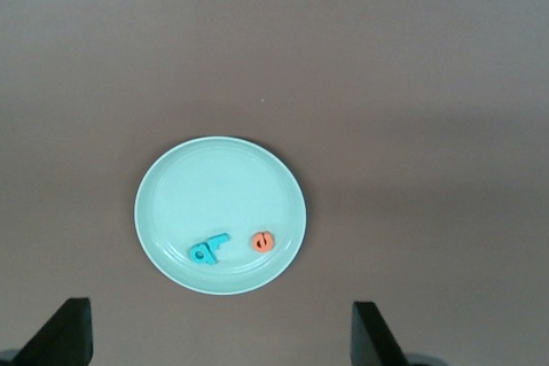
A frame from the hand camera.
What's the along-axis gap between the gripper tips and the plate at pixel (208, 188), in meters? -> 0.363 meters
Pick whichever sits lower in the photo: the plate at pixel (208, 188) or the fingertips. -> the fingertips
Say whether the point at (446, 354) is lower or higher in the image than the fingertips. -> lower
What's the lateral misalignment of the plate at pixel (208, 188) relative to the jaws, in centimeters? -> left by 4.1 centimeters
